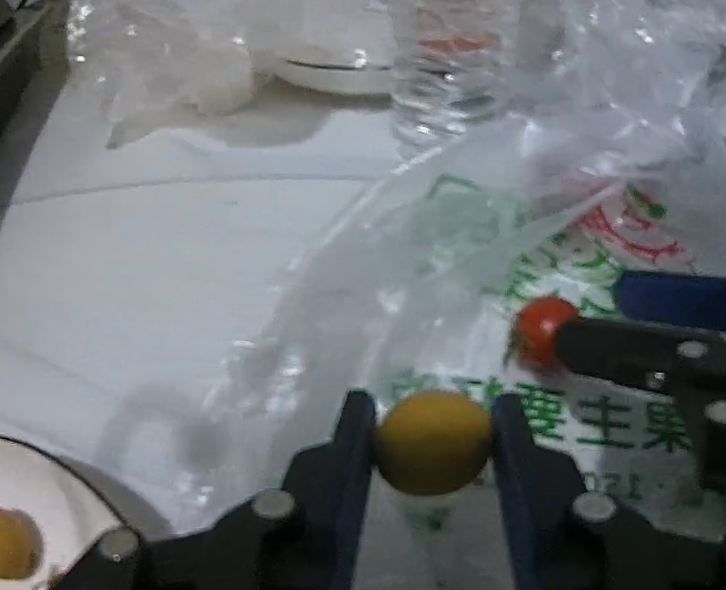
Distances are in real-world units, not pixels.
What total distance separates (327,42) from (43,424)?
0.836 ft

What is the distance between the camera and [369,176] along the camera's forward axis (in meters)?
0.276

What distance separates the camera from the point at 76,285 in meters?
0.230

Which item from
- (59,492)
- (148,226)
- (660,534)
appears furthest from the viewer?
(148,226)

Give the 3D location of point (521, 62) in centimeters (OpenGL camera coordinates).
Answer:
(7.7, 11.7, -23.2)

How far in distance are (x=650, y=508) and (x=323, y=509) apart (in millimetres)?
126

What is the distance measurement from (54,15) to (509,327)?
0.524 meters

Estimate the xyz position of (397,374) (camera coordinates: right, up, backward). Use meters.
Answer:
(0.012, -0.028, -0.182)

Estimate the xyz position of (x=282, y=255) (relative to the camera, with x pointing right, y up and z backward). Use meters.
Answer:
(-0.037, 0.018, -0.237)

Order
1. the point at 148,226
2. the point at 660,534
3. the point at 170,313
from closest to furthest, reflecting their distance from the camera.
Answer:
the point at 660,534, the point at 170,313, the point at 148,226

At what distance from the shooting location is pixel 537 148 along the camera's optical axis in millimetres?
182

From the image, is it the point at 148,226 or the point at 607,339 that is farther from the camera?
the point at 148,226

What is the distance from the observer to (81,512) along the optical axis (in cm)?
12.9

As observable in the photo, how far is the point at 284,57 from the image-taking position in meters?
0.297

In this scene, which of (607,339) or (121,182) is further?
(121,182)

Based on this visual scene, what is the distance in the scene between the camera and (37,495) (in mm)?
135

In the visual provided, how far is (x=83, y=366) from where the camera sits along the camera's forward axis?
198 mm

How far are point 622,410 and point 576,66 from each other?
14.5 centimetres

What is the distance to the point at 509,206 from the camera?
0.198 meters

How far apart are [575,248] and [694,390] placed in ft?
0.372

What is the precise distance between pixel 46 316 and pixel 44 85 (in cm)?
33.1

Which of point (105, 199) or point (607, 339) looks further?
point (105, 199)

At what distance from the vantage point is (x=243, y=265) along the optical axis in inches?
9.20
